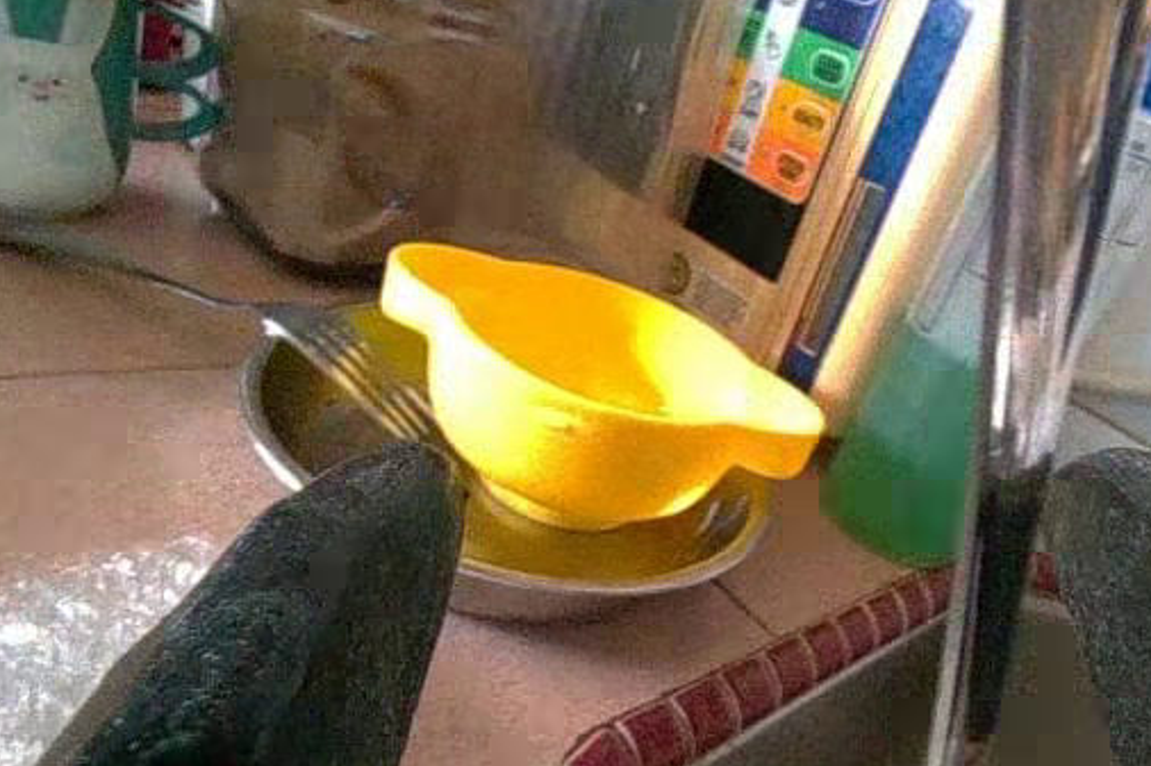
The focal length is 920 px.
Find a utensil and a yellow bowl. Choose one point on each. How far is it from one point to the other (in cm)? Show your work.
Utensil: pixel (524, 585), depth ≈ 22.1 cm
Yellow bowl: pixel (599, 408), depth ≈ 24.2 cm
Difference in the image plane ≈ 4.6 cm
Depth difference = 24.2 - 22.1 = 2.1 cm
Straight-line distance = √(difference in the image plane² + depth difference²) = √(4.6² + 2.1²) = 5.1 cm
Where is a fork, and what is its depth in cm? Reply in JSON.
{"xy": [317, 330], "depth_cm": 28.3}
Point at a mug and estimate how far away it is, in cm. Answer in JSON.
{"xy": [44, 69], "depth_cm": 31.6}
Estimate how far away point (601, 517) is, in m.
0.271
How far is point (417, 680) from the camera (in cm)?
8.9
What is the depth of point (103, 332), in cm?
30.0
